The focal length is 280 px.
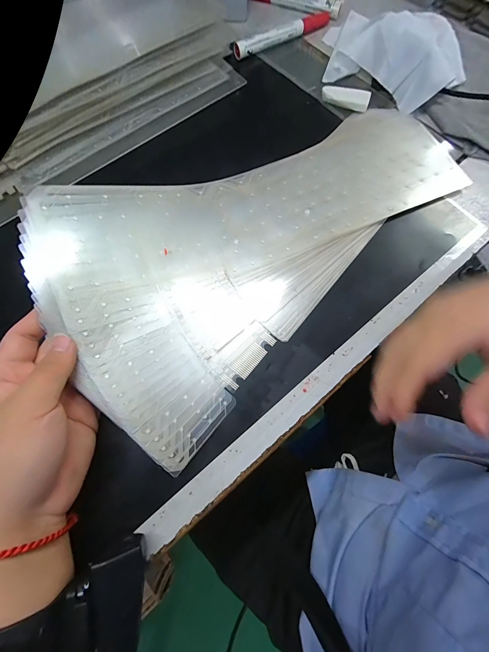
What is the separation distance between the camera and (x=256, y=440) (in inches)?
8.99

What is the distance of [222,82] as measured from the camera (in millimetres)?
347

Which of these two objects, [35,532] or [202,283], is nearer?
[35,532]

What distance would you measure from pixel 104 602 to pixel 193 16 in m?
0.533

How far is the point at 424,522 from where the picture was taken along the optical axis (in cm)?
25.8

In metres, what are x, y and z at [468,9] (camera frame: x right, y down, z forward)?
(0.304, -0.428, 0.380)

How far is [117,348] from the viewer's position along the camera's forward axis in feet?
0.727

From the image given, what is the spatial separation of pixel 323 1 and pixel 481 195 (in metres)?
0.338

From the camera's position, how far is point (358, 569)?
29.9cm

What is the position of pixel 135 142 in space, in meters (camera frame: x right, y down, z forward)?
(-0.127, -0.214, 0.328)

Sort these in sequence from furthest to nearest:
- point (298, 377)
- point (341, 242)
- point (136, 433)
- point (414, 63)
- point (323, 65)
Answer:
point (323, 65), point (414, 63), point (341, 242), point (298, 377), point (136, 433)

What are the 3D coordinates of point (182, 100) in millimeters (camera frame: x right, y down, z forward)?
(-74, -269, 337)

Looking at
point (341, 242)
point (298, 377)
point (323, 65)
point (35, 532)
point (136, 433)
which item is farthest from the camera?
point (323, 65)

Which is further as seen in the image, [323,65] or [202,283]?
[323,65]

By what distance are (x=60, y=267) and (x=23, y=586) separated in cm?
19.8

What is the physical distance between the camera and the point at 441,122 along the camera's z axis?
0.330 m

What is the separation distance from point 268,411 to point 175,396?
7.8 centimetres

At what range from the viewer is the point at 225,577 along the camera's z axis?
16.58 inches

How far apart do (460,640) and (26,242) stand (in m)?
0.370

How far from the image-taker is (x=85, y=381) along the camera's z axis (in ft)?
0.690

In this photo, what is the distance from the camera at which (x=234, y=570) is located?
425mm

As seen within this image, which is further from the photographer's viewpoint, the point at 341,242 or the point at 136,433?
the point at 341,242

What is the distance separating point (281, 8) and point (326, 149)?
27.7cm
